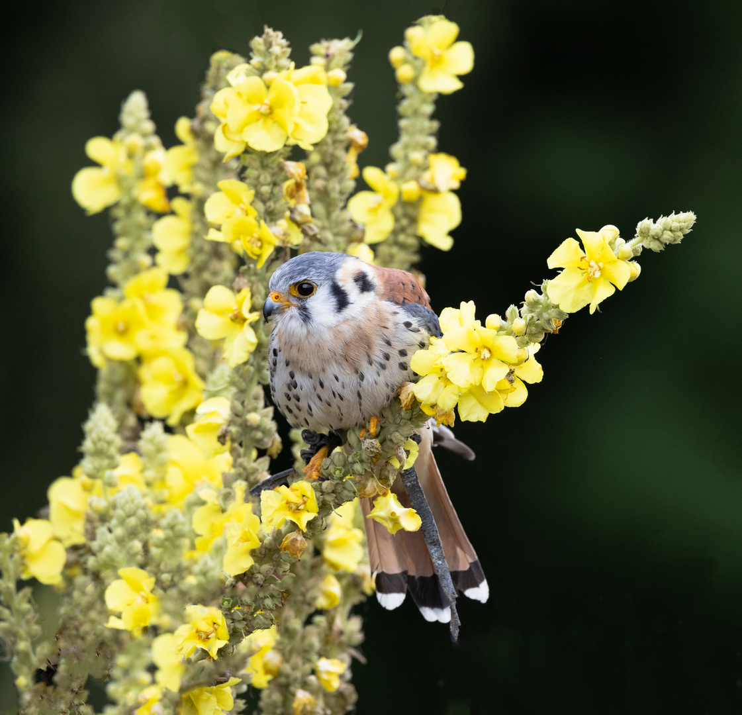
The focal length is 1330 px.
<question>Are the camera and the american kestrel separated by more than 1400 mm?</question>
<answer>No</answer>
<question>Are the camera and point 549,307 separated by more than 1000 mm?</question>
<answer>No</answer>
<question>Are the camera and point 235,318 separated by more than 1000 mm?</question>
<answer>No</answer>
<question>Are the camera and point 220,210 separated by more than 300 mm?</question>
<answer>Yes</answer>
